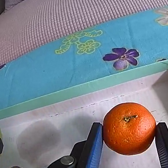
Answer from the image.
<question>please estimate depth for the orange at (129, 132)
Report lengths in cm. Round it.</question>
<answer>11 cm</answer>
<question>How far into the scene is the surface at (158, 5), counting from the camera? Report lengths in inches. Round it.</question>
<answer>12 in</answer>
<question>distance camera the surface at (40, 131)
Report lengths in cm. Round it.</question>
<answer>19 cm</answer>
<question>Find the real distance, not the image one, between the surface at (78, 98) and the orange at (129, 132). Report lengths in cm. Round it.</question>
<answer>9 cm</answer>
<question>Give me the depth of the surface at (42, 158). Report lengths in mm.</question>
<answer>168 mm</answer>
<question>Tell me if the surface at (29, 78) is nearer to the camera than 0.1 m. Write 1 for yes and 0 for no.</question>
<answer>0</answer>
